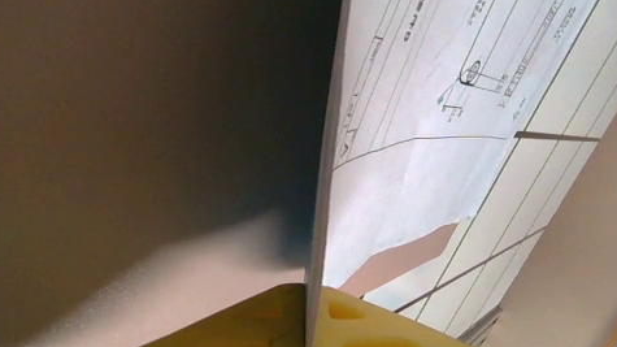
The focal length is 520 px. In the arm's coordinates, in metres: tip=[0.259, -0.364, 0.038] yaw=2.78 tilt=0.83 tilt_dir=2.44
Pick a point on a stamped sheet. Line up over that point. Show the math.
Stamped sheet: at (489, 30)
Going straight down, the gripper lands at: (209, 230)
Offset right in the picture: about 0.105 m
Offset up in the picture: about 0.006 m
Picture right, in the arm's axes = (cos(yaw), sin(yaw)) = (cos(2.78), sin(2.78)) = (-0.935, 0.354)
Picture up, in the arm's axes = (-sin(yaw), cos(yaw)) = (-0.354, -0.935)
Move = offset right * picture right + offset up * picture up = 0.105 * (-0.935, 0.354) + 0.006 * (-0.354, -0.935) = (-0.100, 0.032) m
Goal = tip + move = (0.259, -0.364) + (-0.100, 0.032) = (0.159, -0.332) m
Distance to move = sqrt((-0.100)^2 + 0.032^2) = 0.105 m
Lined up already (within 0.02 m)? 0.105 >= 0.02, so no
